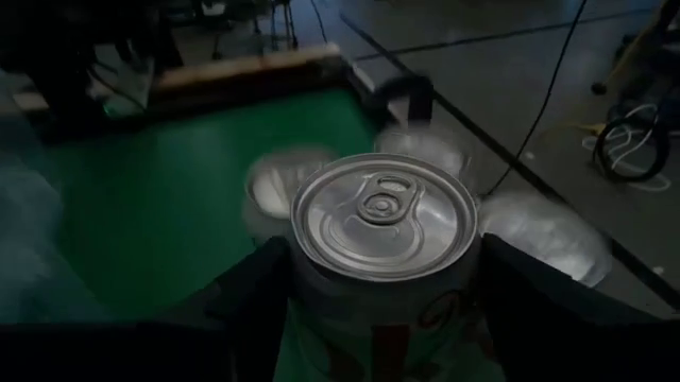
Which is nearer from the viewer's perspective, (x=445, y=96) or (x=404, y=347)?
(x=404, y=347)

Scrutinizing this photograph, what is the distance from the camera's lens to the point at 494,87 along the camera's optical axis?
7.455ft

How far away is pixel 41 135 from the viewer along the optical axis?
439 millimetres

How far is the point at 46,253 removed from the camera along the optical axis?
12.5 centimetres

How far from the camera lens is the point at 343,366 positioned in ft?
0.329

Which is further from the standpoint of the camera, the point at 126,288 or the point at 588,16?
the point at 588,16

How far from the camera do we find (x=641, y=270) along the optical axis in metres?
1.243

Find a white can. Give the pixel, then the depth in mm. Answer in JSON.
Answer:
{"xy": [385, 246], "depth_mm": 89}

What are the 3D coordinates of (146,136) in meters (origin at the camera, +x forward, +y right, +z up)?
(0.452, -0.259, 0.073)

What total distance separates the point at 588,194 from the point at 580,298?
1786 millimetres

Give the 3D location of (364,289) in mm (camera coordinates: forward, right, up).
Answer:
(82, 5, -23)

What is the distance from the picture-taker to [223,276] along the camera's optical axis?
78 mm

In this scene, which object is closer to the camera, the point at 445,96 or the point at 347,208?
the point at 347,208

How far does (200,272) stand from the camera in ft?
0.946

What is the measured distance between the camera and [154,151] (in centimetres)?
42.6

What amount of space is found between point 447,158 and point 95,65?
0.509 metres

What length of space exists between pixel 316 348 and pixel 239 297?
1.82 inches

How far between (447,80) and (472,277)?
8.201 ft
